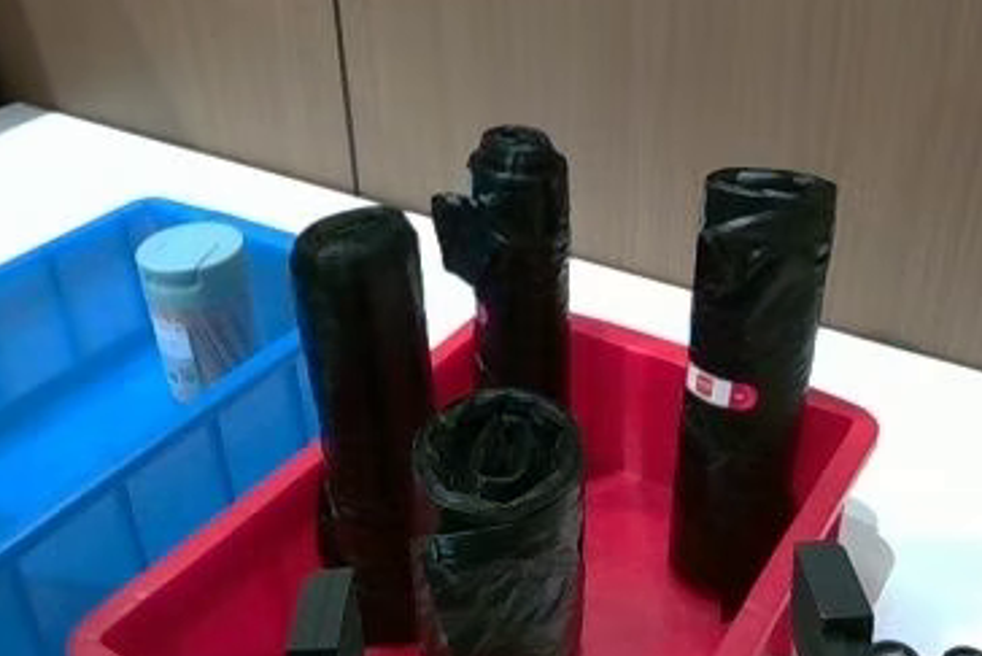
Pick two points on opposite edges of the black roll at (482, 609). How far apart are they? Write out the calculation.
Actual size ≈ 3.9 cm
Opposite edges: (420, 611), (582, 607)
Apparent size = √((582 − 420)² + (611 − 607)²) = 162 px
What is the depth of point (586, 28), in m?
0.590
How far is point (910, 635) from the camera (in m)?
0.400
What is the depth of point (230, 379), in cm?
42.9
